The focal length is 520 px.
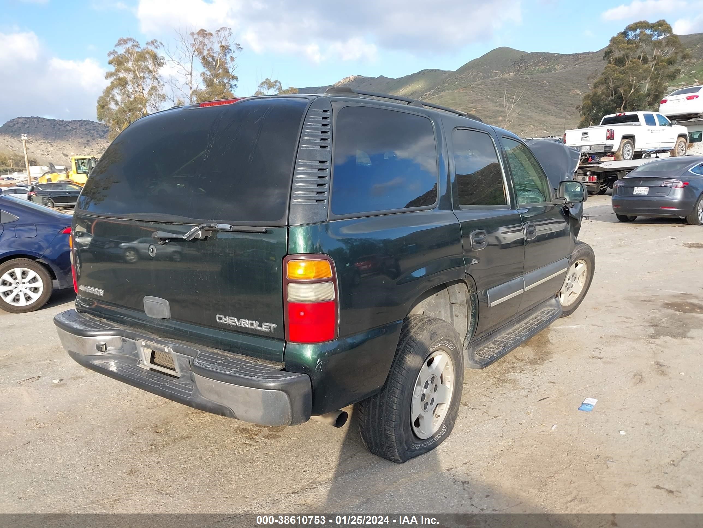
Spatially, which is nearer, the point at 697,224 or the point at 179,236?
the point at 179,236

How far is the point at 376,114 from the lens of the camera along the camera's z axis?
2957 millimetres

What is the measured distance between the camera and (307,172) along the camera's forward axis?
2.47m

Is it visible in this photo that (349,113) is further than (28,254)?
No

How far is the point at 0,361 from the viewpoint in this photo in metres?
4.72

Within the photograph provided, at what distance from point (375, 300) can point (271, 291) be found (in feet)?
1.71

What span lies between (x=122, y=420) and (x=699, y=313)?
5790 mm

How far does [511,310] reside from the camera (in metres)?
4.07

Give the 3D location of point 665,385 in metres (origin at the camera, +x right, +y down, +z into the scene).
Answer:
(2.40, 0.93, 4.01)

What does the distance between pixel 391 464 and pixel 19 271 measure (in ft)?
17.8

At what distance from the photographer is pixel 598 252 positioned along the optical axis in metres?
9.33

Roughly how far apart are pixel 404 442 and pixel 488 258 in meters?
1.37

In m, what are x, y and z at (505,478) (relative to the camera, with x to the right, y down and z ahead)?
(0.85, 1.18, 2.89)

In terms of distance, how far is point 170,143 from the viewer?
300 cm

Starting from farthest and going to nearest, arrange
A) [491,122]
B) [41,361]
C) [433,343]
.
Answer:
1. [491,122]
2. [41,361]
3. [433,343]

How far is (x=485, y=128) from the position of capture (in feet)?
12.9

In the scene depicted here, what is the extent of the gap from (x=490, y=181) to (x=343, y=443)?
210 centimetres

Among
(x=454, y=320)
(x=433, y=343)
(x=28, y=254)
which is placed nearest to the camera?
(x=433, y=343)

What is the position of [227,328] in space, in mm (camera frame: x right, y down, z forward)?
(-621, 325, 2627)

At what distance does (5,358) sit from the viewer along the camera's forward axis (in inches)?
189

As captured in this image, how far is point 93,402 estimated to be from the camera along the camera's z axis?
385 centimetres

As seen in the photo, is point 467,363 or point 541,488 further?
point 467,363

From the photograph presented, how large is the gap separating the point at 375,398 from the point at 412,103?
1867 millimetres
